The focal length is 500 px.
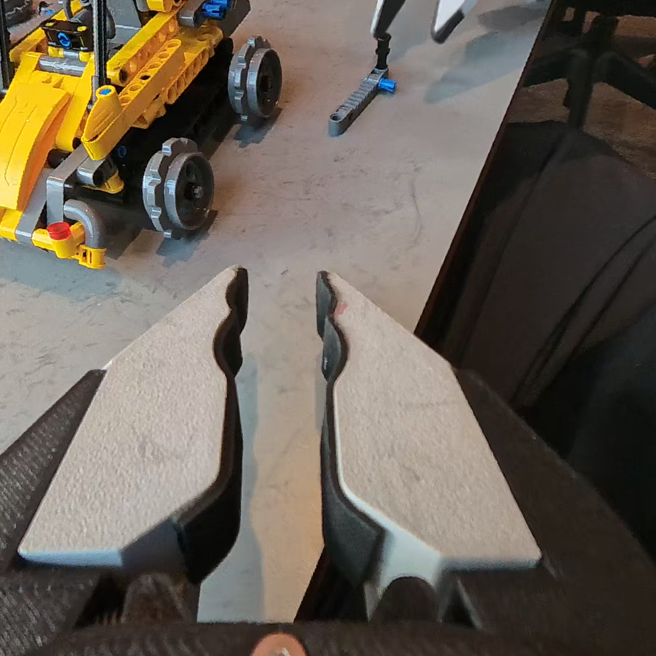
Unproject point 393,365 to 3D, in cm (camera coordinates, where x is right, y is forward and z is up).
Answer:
(1.2, 9.8, -0.7)

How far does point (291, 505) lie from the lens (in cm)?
14.9

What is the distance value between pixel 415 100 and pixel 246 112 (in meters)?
0.09

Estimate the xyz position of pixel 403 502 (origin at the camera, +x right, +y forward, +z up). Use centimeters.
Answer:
(1.0, 7.2, -2.5)

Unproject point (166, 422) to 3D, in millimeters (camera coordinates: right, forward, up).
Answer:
(-27, 82, -16)

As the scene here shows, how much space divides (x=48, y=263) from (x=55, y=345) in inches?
1.76

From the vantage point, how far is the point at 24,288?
19.7cm

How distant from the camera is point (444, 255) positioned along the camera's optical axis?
0.664 feet

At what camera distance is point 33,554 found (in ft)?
0.20

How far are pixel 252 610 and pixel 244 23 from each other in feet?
1.08

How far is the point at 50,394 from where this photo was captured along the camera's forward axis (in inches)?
6.68

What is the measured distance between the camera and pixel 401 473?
0.08 meters

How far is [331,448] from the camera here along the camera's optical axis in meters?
0.08

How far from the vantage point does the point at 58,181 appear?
175 millimetres

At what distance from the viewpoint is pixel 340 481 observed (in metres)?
0.07
